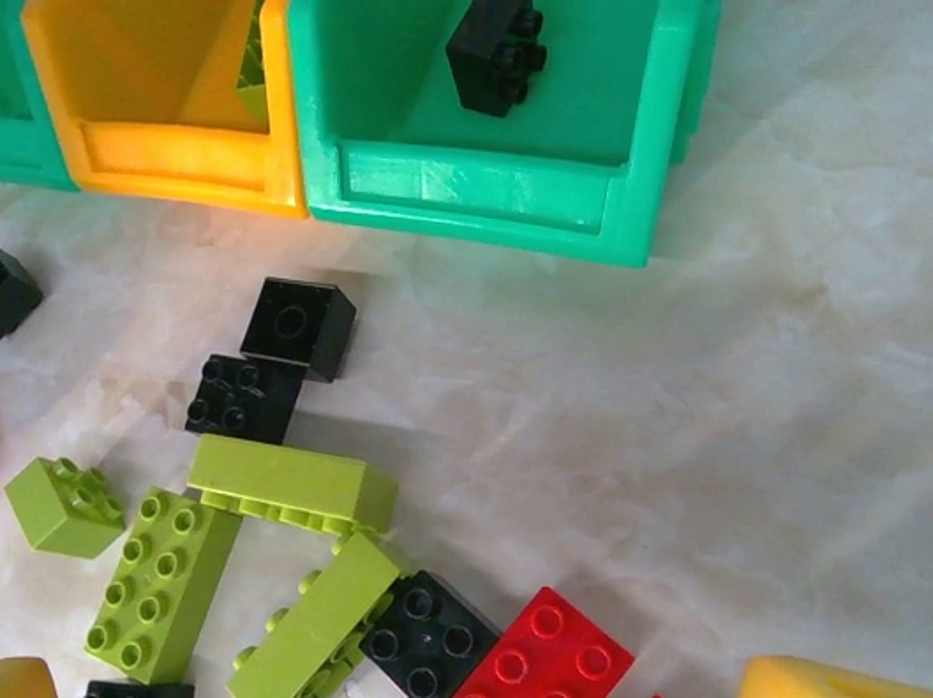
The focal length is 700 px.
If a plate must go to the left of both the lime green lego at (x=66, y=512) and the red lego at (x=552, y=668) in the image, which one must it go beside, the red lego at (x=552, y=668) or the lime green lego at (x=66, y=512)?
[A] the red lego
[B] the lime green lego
B
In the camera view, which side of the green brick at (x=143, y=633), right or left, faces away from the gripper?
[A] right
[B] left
B
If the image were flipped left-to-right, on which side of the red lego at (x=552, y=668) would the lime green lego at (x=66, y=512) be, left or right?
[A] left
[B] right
B
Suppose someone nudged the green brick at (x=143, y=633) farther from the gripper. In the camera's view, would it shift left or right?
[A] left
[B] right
A
